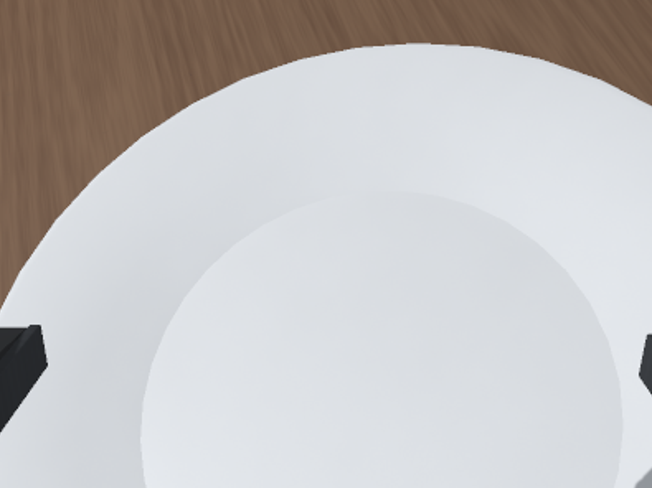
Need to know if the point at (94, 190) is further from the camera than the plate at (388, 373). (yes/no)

yes

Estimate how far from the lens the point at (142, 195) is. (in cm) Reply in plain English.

The camera sees the point at (142, 195) at a depth of 27.4 centimetres.

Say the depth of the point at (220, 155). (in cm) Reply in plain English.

The range from the camera to the point at (220, 155) is 27.8 centimetres.

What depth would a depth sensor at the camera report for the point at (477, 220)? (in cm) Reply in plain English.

Looking through the camera, the point at (477, 220) is about 25.2 centimetres away.

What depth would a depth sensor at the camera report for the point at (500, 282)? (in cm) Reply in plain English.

From where the picture was taken, the point at (500, 282) is about 23.8 centimetres away.

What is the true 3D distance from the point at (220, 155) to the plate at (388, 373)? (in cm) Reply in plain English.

The 3D distance between the point at (220, 155) and the plate at (388, 373) comes to 10.9 centimetres.

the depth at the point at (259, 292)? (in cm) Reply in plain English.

From the viewpoint of this photo, the point at (259, 292) is 25.6 centimetres away.

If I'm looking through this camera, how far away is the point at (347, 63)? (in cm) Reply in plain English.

From where the picture was taken, the point at (347, 63) is about 27.9 centimetres away.

